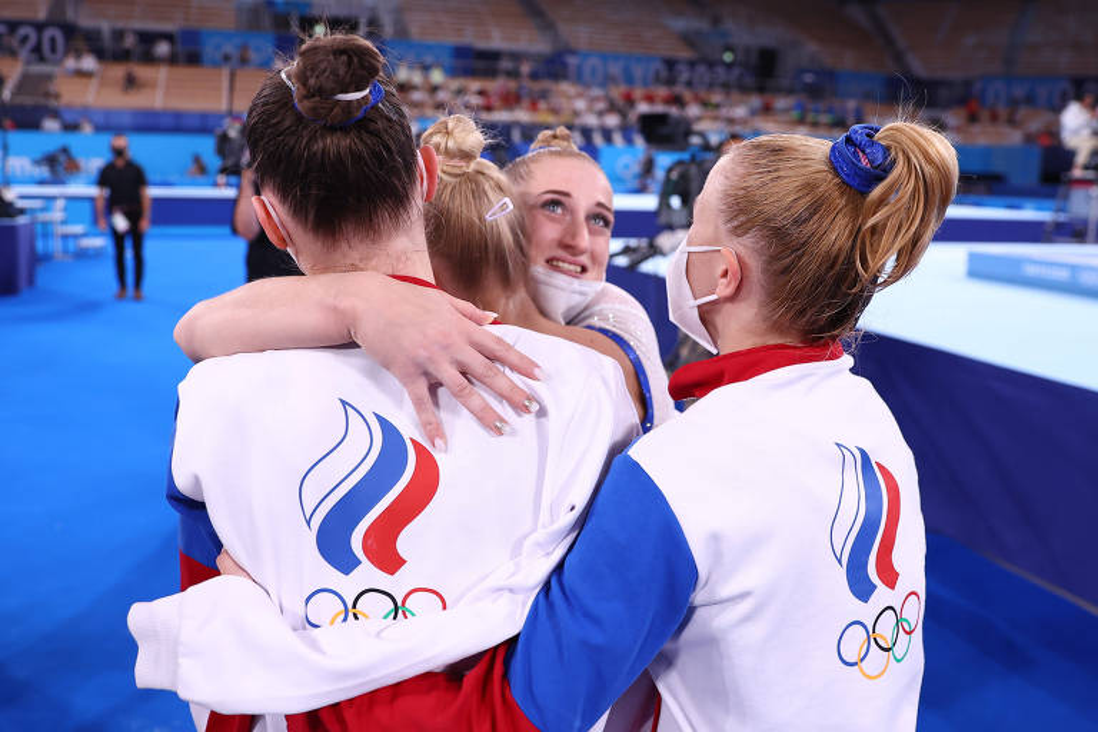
From the lens, the white face mask at [686, 298] is about 136 cm away.
The camera is separated from the gymnast with hair bun at [731, 488] by 111 cm.
The segment joining the spot at pixel [545, 525] and the white face mask at [686, 298] has a length of 33 cm.
The camera sees the spot at pixel [403, 389] at a depth of 118 cm.
From the viewpoint of this photo, the blue hair scrunchie at [339, 97] is 115 cm away.
From where the picture was taken, the spot at pixel [545, 525] is about 118 cm away.
As far as I can tell, the spot at pixel [851, 561] is 117 cm from the camera.
Looking through the camera, the spot at pixel [861, 270] is about 122 cm away.
